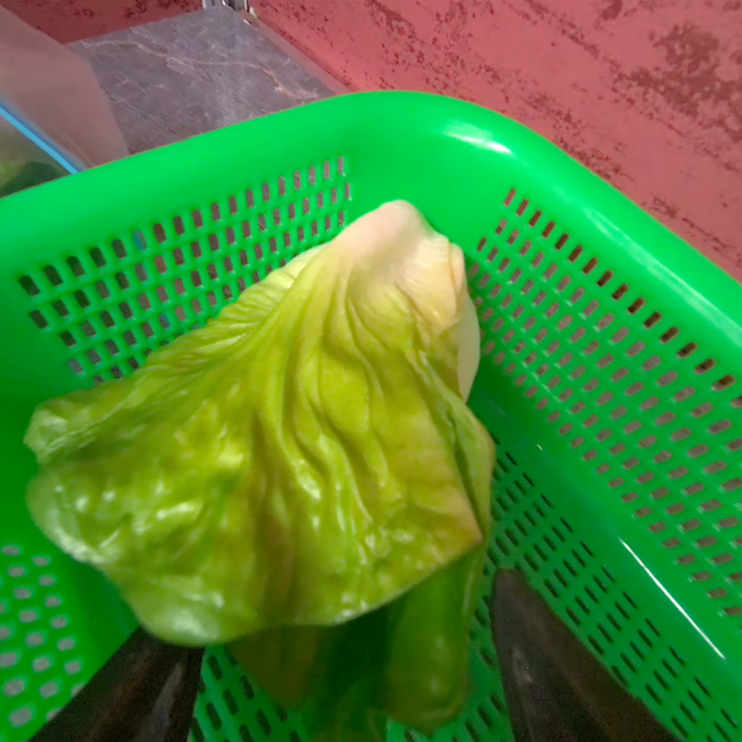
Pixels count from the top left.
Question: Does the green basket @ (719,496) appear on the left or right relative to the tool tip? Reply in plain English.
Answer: Relative to my fingers, the green basket @ (719,496) is on my right.

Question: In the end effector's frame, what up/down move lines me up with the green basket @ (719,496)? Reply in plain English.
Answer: The gripper's vertical error to the green basket @ (719,496), expressed in its own frame, is 23 mm down.

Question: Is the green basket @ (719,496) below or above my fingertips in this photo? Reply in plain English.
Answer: In the photo, the green basket @ (719,496) is above the fingertips.

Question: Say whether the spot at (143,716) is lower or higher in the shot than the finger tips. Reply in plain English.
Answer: In the shot, the spot at (143,716) appears lower than the finger tips.

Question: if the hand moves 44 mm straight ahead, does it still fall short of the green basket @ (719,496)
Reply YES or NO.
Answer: YES

